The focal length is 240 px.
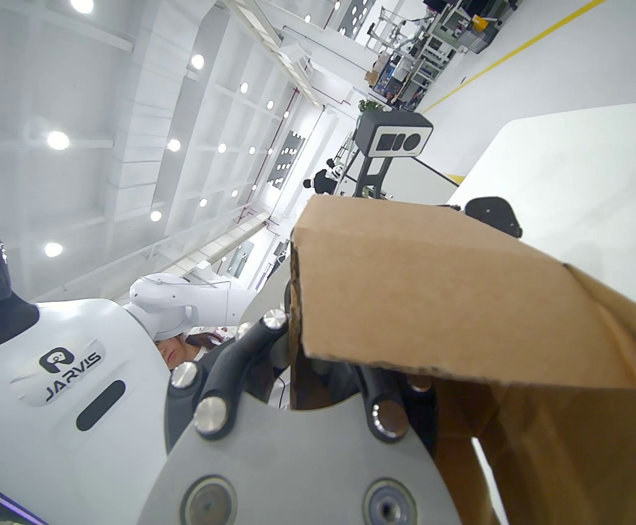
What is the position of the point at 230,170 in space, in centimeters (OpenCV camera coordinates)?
(-207.7, -184.0, 576.2)

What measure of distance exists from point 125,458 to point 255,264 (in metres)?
5.748

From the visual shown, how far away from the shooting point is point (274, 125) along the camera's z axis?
20.477 feet

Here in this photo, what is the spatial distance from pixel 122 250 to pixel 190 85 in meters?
3.187

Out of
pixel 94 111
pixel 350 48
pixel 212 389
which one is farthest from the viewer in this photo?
pixel 350 48

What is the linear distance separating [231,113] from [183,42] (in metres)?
1.461

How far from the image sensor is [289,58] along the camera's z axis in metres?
4.409

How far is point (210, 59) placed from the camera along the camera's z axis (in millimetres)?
3895

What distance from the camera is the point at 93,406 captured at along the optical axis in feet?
0.852

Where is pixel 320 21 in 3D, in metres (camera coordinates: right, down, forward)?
(0.102, -4.567, 4.608)

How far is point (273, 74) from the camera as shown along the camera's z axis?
5.373 meters

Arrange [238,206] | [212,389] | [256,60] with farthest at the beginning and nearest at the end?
[238,206] > [256,60] > [212,389]

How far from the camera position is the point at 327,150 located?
577.9 centimetres

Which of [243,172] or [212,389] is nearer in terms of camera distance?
[212,389]

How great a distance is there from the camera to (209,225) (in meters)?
5.851

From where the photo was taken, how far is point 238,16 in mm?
3669

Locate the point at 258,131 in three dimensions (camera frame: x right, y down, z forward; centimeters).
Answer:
(-144.5, -288.0, 589.7)

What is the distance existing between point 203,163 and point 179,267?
2277mm

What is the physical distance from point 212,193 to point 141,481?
19.290 ft

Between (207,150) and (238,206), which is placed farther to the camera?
(238,206)

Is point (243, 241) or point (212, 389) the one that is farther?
point (243, 241)

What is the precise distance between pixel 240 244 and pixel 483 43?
5.615 metres

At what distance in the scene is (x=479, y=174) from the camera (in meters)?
0.487
